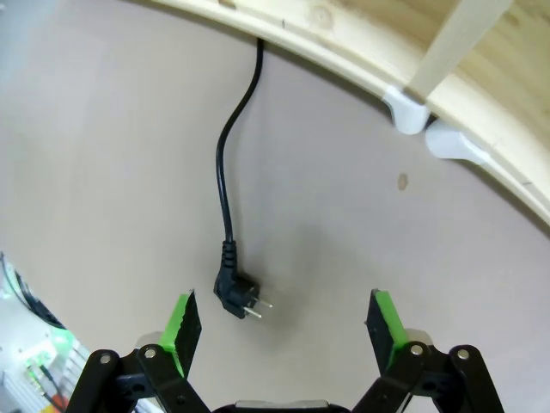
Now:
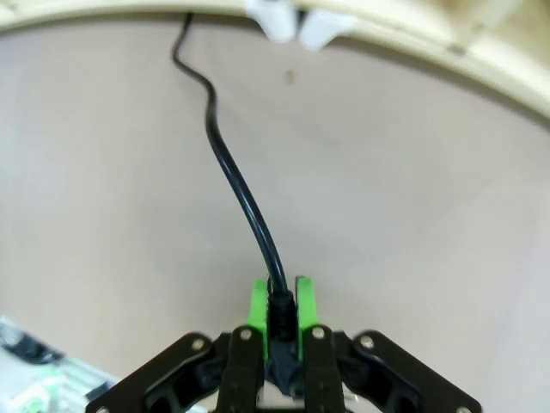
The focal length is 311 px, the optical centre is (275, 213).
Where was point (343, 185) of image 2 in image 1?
[409, 308]
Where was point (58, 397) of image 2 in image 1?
[65, 357]
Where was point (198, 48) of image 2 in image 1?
[316, 107]
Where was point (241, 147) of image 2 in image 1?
[330, 242]
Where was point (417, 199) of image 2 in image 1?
[464, 336]
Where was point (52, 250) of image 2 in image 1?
[105, 262]
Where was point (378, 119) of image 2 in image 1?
[466, 253]
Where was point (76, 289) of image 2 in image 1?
[122, 307]
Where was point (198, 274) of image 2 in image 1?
[249, 342]
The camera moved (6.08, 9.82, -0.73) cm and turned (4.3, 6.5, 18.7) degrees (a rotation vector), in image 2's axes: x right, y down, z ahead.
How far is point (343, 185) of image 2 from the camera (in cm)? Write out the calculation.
In image 1: (409, 308)
Lens distortion: too large to triangulate
Depth: about 29.0 cm
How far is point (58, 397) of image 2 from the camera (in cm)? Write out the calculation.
In image 1: (65, 357)
Lens distortion: too large to triangulate
Depth: about 40.5 cm
